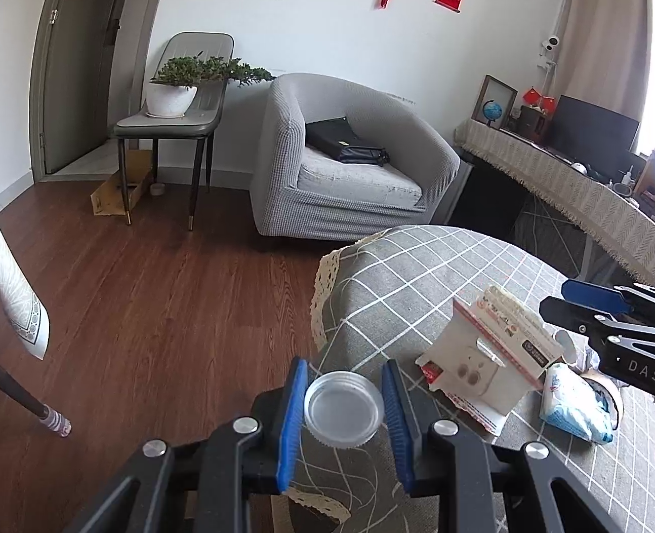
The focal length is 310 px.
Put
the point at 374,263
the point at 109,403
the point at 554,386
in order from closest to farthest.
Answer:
the point at 554,386
the point at 374,263
the point at 109,403

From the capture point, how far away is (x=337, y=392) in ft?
0.415

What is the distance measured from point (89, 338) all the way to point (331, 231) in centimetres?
87.3

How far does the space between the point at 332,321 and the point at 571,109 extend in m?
1.866

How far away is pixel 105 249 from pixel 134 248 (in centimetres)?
12.6

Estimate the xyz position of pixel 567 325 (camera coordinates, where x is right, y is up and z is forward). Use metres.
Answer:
(0.149, -0.034, 0.149)

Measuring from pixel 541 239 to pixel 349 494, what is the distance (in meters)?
1.722

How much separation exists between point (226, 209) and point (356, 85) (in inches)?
33.48

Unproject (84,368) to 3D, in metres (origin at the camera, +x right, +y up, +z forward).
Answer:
(-0.633, -0.245, 0.587)

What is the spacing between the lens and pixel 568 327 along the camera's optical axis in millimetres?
148

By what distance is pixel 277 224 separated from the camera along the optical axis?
104.8 cm

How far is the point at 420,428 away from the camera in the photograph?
0.249 ft

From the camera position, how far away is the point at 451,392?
0.161m

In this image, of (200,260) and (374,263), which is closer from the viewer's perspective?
(374,263)

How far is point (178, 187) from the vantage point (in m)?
1.492

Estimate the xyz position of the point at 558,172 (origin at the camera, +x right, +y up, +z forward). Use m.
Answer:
(0.880, 0.386, 0.921)

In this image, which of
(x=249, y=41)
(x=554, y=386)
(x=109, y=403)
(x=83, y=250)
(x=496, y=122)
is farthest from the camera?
(x=496, y=122)

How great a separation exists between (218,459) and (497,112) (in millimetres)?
1871

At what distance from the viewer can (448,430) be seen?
0.069 metres

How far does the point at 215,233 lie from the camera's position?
120.9 cm

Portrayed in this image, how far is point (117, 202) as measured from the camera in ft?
3.945

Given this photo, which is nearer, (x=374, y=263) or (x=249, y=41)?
(x=374, y=263)

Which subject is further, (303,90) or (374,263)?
(303,90)
